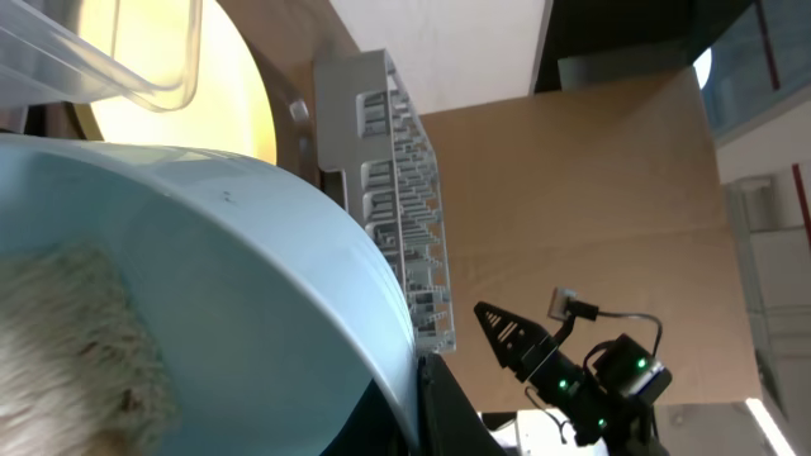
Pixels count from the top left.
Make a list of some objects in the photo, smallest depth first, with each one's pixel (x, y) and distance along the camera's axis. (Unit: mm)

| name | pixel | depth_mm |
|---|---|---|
| clear plastic container | [146, 52] | 154 |
| yellow plate | [229, 110] | 341 |

